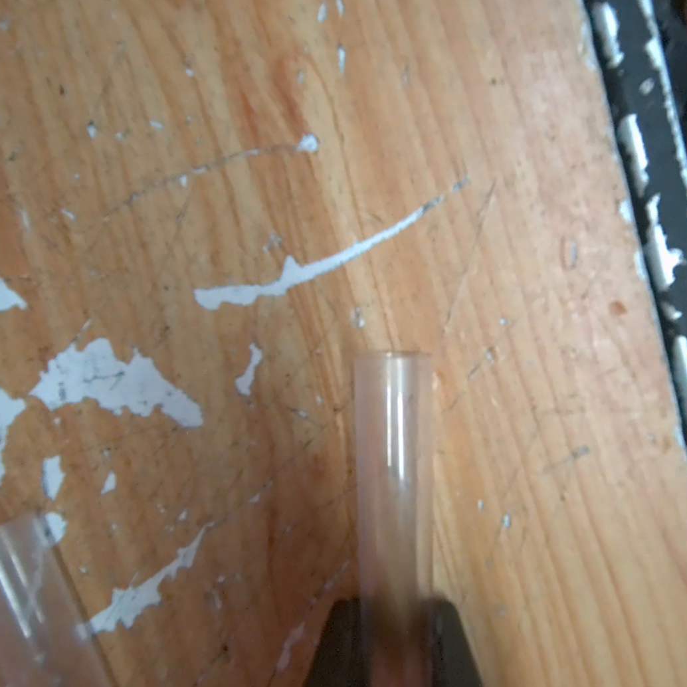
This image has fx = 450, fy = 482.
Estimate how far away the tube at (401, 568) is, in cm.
9.4
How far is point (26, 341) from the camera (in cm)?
9.8
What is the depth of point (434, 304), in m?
0.091
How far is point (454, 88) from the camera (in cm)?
8.7
